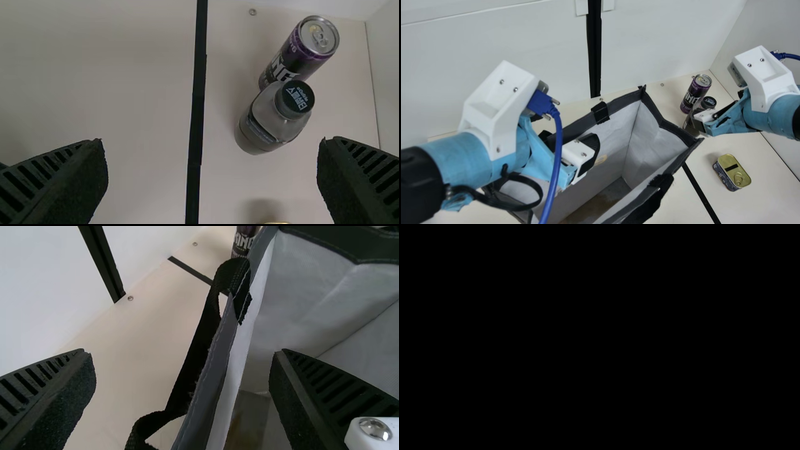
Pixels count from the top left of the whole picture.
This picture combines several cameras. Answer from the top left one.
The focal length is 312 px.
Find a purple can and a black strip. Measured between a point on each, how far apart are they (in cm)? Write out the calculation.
Purple can: pixel (302, 51), depth: about 36.9 cm
Black strip: pixel (194, 143), depth: about 45.4 cm
Offset in the image plane: about 17.9 cm
Depth offset = 45.4 - 36.9 = 8.5 cm
Straight-line distance = sqrt(offset in the image plane^2 + depth offset^2) = sqrt(17.9^2 + 8.5^2) = 19.8 cm
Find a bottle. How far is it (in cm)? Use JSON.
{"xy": [273, 118], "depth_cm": 34.7}
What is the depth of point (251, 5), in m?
0.54
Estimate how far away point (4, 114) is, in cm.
40.7
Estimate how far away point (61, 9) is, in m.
0.46
